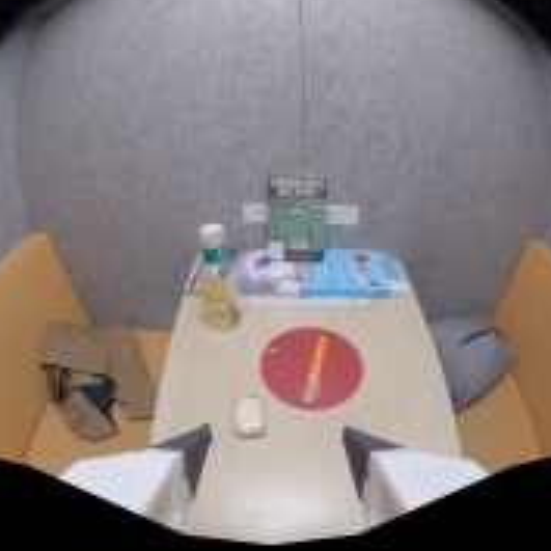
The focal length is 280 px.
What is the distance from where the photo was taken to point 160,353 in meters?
0.851

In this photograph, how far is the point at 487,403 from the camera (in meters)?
0.594

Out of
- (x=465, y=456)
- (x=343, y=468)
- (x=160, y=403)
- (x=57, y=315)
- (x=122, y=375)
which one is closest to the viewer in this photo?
(x=343, y=468)

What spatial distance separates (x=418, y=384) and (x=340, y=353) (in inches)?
6.06

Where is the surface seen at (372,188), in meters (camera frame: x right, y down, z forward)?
(0.243, -0.225, 0.636)

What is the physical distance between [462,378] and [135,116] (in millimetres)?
1080

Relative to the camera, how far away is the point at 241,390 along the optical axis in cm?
40.2

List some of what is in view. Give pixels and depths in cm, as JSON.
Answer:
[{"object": "green book", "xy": [297, 222], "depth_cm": 64.8}, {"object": "desk", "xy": [272, 487], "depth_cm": 27.2}, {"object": "red mat", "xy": [312, 368], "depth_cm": 41.4}]

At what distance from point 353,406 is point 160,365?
26.41 inches

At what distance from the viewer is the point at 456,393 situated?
1.830ft

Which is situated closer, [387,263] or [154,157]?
[154,157]

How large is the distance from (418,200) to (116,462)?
773 mm

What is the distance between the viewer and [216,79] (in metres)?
0.494

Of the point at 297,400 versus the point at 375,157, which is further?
the point at 375,157

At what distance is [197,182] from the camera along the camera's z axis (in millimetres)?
643

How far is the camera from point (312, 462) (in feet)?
0.988

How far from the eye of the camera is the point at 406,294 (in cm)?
58.4

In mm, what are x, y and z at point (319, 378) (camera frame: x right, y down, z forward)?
(69, 160, 403)
